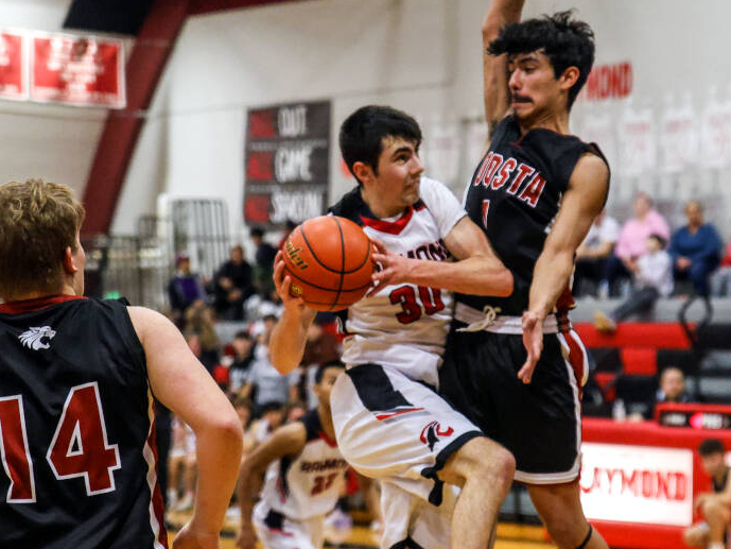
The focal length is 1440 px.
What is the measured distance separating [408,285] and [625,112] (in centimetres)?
1340

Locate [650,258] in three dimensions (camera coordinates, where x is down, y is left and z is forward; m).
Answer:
(-0.17, -3.08, 15.46)

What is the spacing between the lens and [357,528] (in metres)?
14.2

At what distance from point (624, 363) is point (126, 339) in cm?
1189

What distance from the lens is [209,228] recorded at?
73.6 ft

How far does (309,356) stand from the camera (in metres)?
14.9

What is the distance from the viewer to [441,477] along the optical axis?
13.5 feet

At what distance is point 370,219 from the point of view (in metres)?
4.38

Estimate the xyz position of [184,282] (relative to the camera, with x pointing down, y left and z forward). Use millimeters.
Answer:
(121, 2489, 19970)

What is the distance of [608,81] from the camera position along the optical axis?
17.4 meters

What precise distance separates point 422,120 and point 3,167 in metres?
7.07

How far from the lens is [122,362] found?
286 centimetres

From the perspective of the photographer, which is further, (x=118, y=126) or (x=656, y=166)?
(x=118, y=126)

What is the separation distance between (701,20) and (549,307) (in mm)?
13429

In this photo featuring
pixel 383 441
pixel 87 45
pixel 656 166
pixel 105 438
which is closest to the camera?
pixel 105 438

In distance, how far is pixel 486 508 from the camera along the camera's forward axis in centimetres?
394

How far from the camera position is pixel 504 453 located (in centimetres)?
402

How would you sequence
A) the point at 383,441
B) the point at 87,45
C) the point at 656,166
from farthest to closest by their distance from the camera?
the point at 87,45
the point at 656,166
the point at 383,441

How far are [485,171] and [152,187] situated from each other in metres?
19.5

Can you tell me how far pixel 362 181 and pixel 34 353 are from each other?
1688 millimetres

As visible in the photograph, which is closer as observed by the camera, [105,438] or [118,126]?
[105,438]

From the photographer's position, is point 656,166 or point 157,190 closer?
point 656,166

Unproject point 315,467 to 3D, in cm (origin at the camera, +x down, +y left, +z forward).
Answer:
(101, 26, 752)
